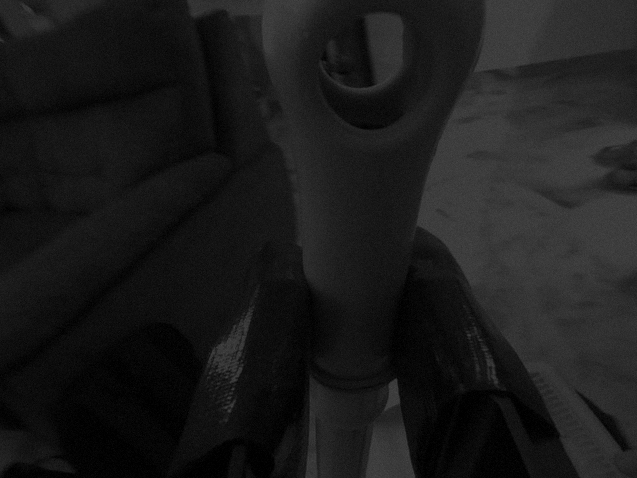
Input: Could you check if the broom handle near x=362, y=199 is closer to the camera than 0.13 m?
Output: Yes
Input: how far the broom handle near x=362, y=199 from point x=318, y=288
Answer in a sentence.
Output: From the broom handle near x=362, y=199 to point x=318, y=288 it is 0.022 m.
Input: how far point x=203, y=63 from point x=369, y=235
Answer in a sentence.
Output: Point x=369, y=235 lies at a distance from point x=203, y=63 of about 1.032 m.
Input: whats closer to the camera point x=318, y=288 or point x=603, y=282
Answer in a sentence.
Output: Comparing point x=318, y=288 with point x=603, y=282, the nearer to the camera is point x=318, y=288.
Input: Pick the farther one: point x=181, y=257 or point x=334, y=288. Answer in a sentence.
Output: Of point x=181, y=257 and point x=334, y=288, the one with the larger depth is point x=181, y=257.
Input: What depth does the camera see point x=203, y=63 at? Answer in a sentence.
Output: As far as I can tell, point x=203, y=63 is 0.969 m from the camera.
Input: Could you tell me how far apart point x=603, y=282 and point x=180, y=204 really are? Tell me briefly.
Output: Straight-line distance, point x=603, y=282 to point x=180, y=204: 1.046 m.
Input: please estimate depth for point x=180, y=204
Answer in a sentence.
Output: As far as I can tell, point x=180, y=204 is 0.886 m from the camera.
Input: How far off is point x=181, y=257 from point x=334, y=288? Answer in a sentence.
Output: The estimated distance from point x=181, y=257 to point x=334, y=288 is 0.872 m.
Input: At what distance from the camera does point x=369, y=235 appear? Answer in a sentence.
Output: Point x=369, y=235 has a depth from the camera of 0.068 m.
